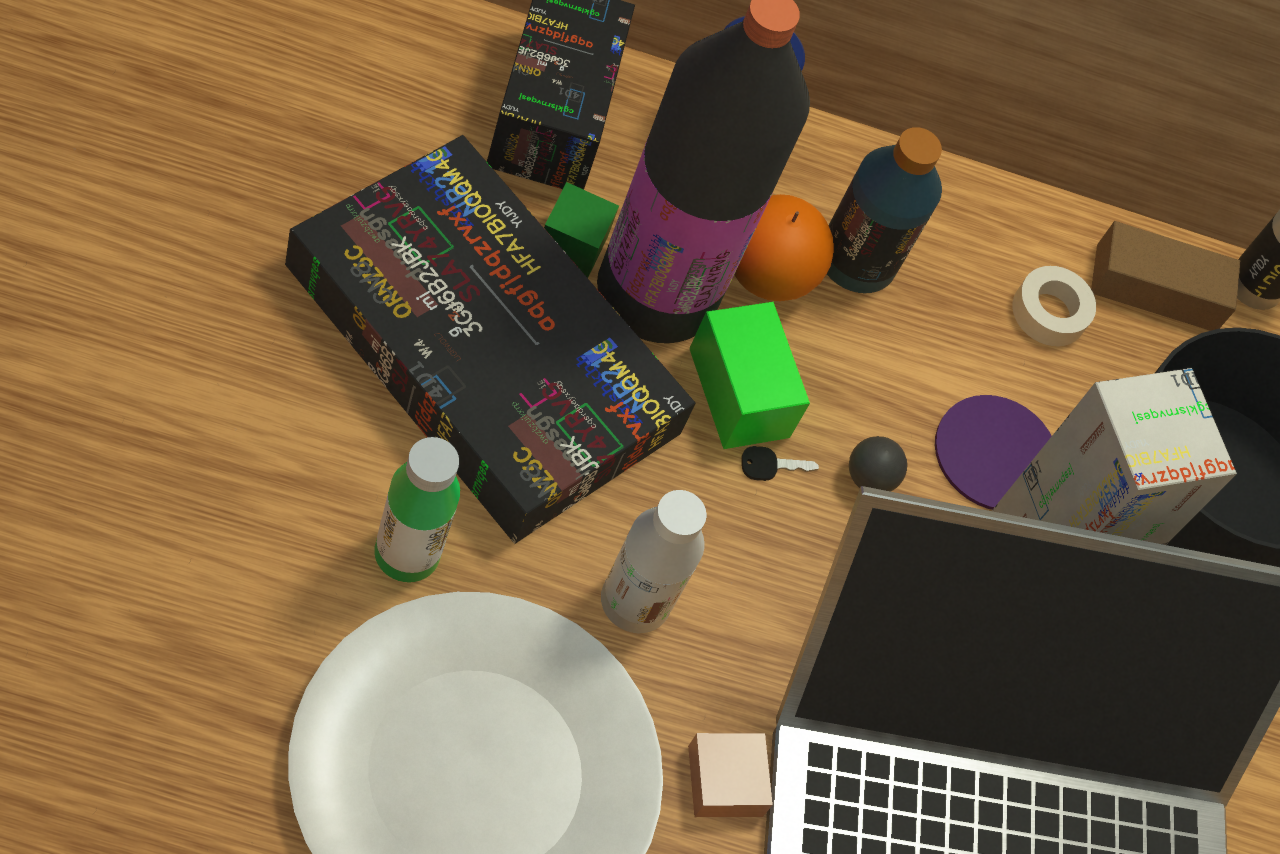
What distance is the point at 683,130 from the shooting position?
132.5 centimetres

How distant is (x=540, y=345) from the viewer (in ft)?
4.720

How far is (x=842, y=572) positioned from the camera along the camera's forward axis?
1.315 metres

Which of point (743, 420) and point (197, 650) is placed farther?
point (743, 420)

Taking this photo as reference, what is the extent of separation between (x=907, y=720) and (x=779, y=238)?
344 mm

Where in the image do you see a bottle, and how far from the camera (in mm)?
[419,511], 1305 mm

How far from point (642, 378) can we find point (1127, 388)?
0.319 m

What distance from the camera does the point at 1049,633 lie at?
1342mm

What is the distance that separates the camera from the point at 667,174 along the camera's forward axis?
1365 mm

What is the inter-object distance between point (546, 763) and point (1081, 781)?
351 mm

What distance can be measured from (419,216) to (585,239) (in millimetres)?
115

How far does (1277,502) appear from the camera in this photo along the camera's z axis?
1558 mm

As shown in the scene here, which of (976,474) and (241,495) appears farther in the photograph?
(976,474)

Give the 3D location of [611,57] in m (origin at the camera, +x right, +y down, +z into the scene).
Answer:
(-0.020, -0.262, 1.540)

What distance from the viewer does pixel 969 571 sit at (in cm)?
131.4

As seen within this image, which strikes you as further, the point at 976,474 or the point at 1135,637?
the point at 976,474

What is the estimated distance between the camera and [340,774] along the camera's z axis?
1.309 meters

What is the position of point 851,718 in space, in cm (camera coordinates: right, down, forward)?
(13.4, 18.5, 138.0)
